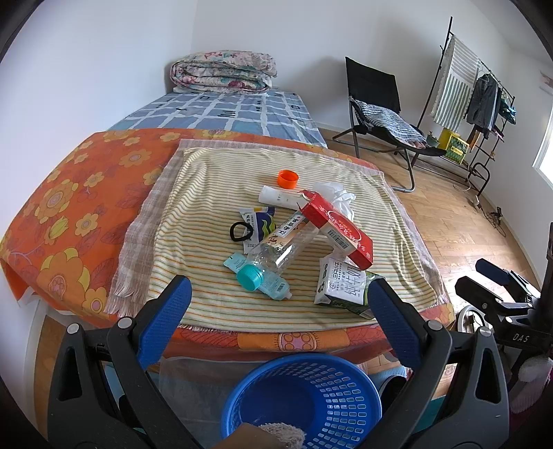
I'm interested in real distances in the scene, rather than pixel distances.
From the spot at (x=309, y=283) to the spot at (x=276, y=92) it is 1641 mm.
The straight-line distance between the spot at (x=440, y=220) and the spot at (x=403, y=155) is 878 mm.
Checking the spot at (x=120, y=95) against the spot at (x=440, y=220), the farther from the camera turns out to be the spot at (x=440, y=220).
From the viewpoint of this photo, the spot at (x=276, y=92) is 1512 mm away.
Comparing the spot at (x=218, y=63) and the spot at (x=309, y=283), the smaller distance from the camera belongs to the spot at (x=309, y=283).
